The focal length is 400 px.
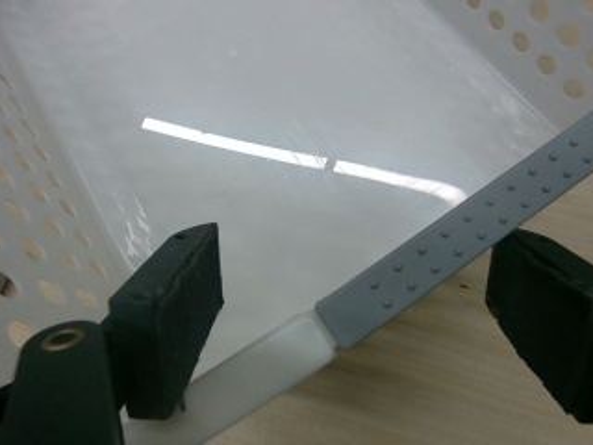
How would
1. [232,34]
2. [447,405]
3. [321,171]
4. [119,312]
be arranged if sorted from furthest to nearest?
1. [232,34]
2. [321,171]
3. [447,405]
4. [119,312]

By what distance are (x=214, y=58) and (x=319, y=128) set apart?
70mm

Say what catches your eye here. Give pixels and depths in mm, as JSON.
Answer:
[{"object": "white perforated basket", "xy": [251, 84], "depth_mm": 199}]

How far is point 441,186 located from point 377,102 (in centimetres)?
5.1

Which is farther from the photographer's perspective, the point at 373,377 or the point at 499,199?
the point at 373,377

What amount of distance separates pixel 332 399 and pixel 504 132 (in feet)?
0.442

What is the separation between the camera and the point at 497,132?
175mm

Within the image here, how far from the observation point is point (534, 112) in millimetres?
176

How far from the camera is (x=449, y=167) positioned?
0.171 meters

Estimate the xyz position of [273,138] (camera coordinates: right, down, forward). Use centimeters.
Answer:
(-1.0, -3.9, 18.8)

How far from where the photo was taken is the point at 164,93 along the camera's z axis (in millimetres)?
204

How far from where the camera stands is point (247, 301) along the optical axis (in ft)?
0.537

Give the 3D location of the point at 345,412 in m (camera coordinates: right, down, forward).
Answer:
(0.018, 0.070, 0.146)

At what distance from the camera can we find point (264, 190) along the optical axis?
0.589 feet

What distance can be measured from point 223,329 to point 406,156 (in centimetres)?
10.6

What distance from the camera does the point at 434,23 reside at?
19.9cm

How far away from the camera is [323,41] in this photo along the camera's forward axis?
7.97 inches

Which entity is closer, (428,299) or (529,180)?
(529,180)
